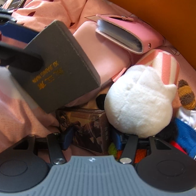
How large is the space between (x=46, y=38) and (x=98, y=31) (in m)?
0.076

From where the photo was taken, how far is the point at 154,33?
0.459ft

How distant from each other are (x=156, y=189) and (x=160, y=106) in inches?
2.96

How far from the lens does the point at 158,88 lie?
0.096 m

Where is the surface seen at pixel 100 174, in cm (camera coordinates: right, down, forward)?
(0.2, 3.5, 4.3)

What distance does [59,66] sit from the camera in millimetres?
97

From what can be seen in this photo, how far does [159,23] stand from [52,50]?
15.7 cm

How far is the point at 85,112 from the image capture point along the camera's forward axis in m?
0.124

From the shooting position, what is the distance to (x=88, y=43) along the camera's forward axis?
14.2 cm

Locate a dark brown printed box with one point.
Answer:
[88, 128]

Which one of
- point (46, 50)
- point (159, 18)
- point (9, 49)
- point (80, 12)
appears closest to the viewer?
point (9, 49)

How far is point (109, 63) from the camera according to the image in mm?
144

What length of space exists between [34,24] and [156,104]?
194 millimetres

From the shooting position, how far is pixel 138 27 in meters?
0.131

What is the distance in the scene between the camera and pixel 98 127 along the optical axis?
11.0 cm

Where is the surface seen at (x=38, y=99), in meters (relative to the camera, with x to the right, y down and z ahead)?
(-0.067, 0.001, 0.114)

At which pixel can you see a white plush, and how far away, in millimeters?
[138,103], 98 millimeters

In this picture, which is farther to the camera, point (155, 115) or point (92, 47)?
point (92, 47)

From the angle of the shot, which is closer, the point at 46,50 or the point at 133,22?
the point at 46,50
